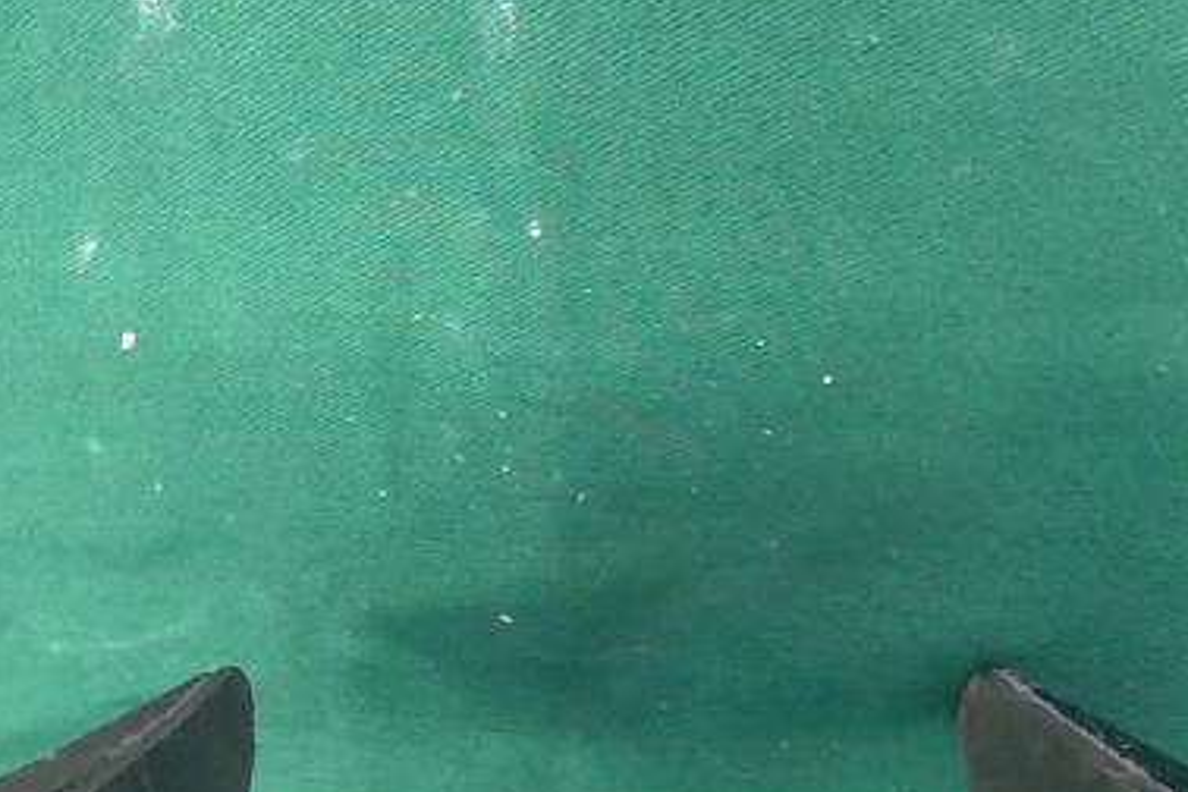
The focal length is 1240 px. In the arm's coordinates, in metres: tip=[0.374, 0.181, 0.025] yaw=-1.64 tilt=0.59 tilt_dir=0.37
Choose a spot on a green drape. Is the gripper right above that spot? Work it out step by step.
Green drape: at (592, 253)
Spot straight below the gripper: (629, 664)
Error right in the image ≈ -0.004 m
Error up in the image ≈ 0.052 m
Image right, in the arm's axes = (cos(yaw), sin(yaw)) = (cos(-1.64), sin(-1.64)) = (-0.069, -0.998)
Image up, in the arm's axes = (-sin(yaw), cos(yaw)) = (0.998, -0.069)
Move = error right × image right + error up × image up = -0.004 × (-0.069, -0.998) + 0.052 × (0.998, -0.069) = (0.052, 0.000) m
Target = tip + move = (0.374, 0.181) + (0.052, 0.000) = (0.426, 0.181) m
Distance to move = √(0.052² + 0.000²) = 0.052 m
Lined up (within 0.02 m)? 0.052 ≥ 0.02, so no
